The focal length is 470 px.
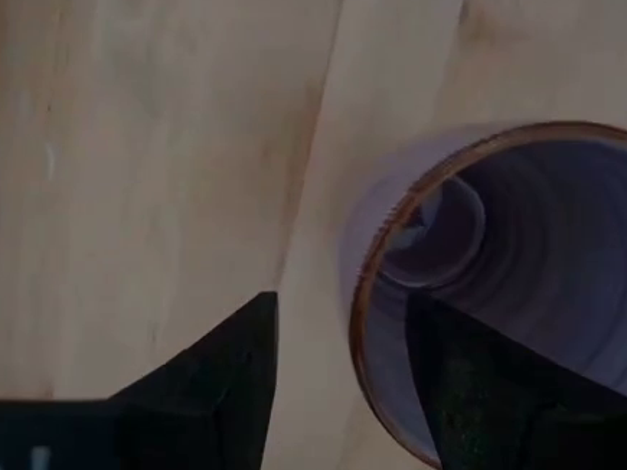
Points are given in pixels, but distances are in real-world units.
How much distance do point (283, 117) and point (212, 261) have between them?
0.230ft

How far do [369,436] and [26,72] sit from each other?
226 mm

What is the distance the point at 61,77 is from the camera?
18.4 centimetres

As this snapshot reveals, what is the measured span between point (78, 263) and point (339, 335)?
0.122 metres

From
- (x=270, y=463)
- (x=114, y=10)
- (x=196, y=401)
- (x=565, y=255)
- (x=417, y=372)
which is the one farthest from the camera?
(x=270, y=463)

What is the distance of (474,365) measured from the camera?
73 mm

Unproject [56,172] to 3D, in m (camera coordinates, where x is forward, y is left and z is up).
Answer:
(0.193, 0.107, 0.026)

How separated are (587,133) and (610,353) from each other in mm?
64

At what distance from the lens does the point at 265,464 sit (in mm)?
234

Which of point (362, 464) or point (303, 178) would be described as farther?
point (362, 464)

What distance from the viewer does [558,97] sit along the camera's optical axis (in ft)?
0.669

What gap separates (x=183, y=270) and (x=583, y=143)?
160mm

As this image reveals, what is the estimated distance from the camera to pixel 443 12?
192mm

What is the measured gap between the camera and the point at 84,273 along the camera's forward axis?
20.4 cm

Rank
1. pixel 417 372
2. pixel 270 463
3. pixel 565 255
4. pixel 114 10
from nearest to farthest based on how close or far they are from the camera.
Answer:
pixel 417 372
pixel 565 255
pixel 114 10
pixel 270 463

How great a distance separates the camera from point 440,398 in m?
0.087

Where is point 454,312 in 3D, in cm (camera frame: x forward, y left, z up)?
(9.4, -2.8, -1.5)

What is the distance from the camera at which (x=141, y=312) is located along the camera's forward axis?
210 millimetres

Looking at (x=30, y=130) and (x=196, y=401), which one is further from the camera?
(x=30, y=130)

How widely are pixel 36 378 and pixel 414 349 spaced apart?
19.3 cm

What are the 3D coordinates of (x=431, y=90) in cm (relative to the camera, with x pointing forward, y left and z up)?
(19.9, -5.0, 6.2)

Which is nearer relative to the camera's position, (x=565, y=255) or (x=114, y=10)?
(x=565, y=255)

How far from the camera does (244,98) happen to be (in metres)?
0.193
